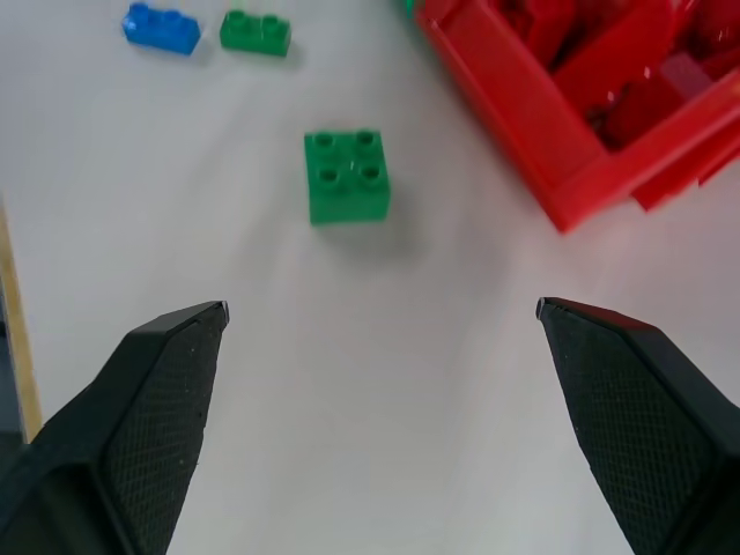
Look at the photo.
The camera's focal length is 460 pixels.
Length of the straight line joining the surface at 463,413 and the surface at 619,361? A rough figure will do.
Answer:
9 centimeters
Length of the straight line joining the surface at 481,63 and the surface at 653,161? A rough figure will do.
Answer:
8 centimeters
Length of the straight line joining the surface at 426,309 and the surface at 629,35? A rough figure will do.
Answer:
13 centimeters
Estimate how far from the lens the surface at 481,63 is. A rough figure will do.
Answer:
19 centimeters
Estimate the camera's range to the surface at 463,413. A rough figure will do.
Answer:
16 centimeters
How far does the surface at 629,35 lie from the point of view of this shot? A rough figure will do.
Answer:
17 centimeters
